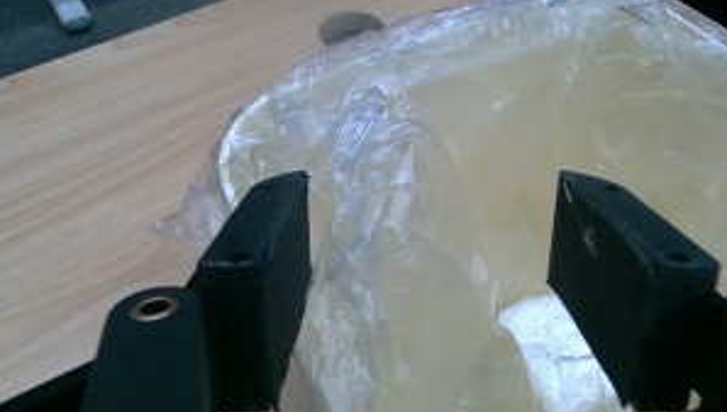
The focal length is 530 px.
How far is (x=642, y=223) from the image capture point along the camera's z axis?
7.9 cm

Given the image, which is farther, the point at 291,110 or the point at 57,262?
the point at 57,262

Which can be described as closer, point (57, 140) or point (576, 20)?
point (576, 20)

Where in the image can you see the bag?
(398,196)

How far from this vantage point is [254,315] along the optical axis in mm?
72

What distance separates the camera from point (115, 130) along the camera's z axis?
323 millimetres

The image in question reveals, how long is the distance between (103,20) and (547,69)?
4.800ft

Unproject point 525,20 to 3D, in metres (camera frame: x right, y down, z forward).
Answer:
(0.053, -0.060, 0.168)

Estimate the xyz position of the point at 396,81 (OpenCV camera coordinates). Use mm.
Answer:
(10, -37, 158)

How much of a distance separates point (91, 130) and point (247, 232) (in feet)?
0.948

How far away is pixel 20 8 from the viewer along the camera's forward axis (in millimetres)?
1389

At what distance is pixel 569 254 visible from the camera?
95 millimetres

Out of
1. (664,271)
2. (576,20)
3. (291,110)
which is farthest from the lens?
(576,20)

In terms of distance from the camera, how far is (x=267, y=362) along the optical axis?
74 millimetres

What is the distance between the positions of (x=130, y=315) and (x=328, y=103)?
0.095 meters

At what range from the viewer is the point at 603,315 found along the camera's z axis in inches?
3.25

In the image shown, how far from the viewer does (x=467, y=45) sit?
16.4cm

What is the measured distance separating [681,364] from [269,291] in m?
0.058
